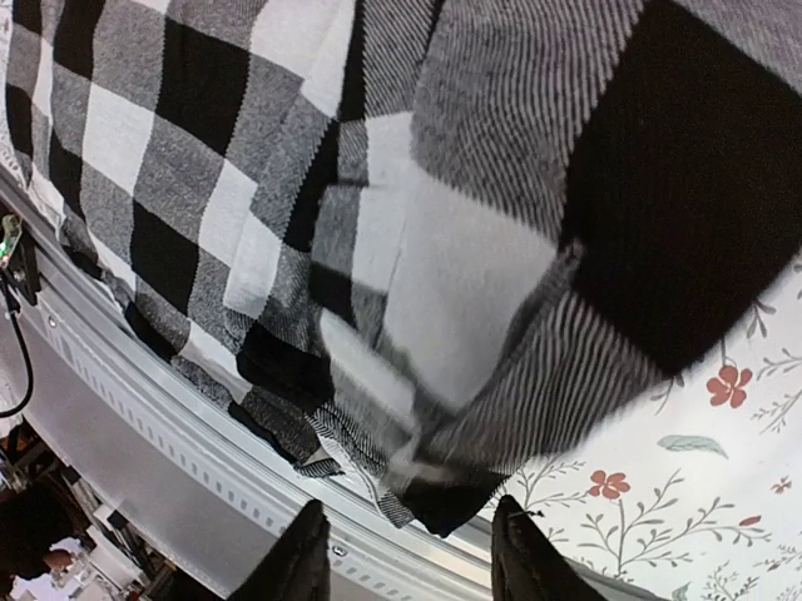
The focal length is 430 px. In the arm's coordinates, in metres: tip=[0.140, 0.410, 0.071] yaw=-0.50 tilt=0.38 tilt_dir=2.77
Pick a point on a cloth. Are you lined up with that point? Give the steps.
Cloth: pixel (346, 218)
Where the gripper would land: (467, 382)
Error right in the image ≈ -0.032 m
Error up in the image ≈ 0.057 m
Image right, in the arm's axes = (cos(yaw), sin(yaw)) = (cos(-0.50), sin(-0.50)) = (0.878, -0.479)
Image up, in the arm's axes = (-sin(yaw), cos(yaw)) = (0.479, 0.878)
Move = error right × image right + error up × image up = -0.032 × (0.878, -0.479) + 0.057 × (0.479, 0.878) = (-0.001, 0.065) m
Target = tip + move = (0.140, 0.410) + (-0.001, 0.065) = (0.139, 0.475) m
Length of the move = √((-0.001)² + 0.065²) = 0.065 m
Lined up (within 0.02 m)? 0.065 ≥ 0.02, so no
